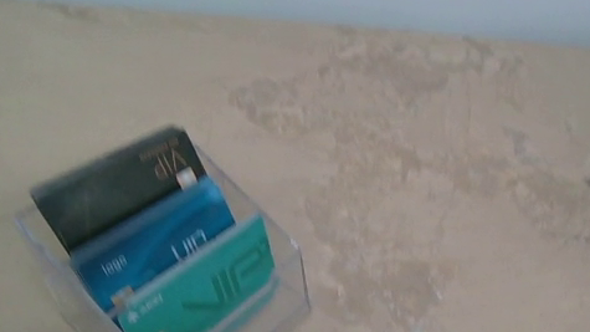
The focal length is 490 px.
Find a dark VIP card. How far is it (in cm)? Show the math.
Location: (82, 203)
Edge pixels: (47, 221), (192, 143)
Size in pixels = √((192 − 47)² + (221 − 143)²) = 165 px
True size ≈ 8.7 cm
Depth = focal length × true size / size in pixels = 490 × 8.7 / 165 = 25.8 cm
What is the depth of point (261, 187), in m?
0.366
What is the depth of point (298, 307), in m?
0.305
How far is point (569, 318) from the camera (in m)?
0.356
